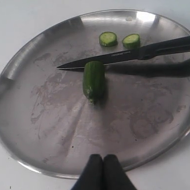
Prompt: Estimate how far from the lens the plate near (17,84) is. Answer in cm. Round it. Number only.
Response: 31

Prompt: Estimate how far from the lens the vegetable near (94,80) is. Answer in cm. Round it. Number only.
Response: 27

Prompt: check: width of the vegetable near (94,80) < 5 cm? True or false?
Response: true

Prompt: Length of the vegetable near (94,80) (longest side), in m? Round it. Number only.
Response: 0.05

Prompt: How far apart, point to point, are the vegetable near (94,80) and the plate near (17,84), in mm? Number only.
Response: 112

